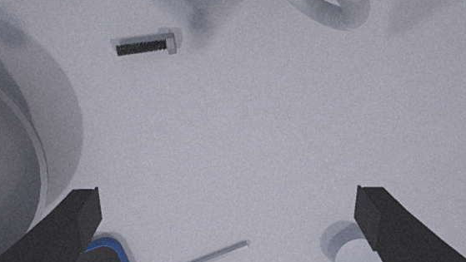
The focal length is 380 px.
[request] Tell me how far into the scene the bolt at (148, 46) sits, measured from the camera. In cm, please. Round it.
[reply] About 19cm.
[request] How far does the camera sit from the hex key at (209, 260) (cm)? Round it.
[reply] About 23cm.
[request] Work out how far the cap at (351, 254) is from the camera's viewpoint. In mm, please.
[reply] About 230mm.
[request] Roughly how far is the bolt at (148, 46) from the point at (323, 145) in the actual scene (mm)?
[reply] About 113mm.
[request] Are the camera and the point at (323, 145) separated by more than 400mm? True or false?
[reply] False.
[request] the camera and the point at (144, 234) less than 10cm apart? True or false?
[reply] False.
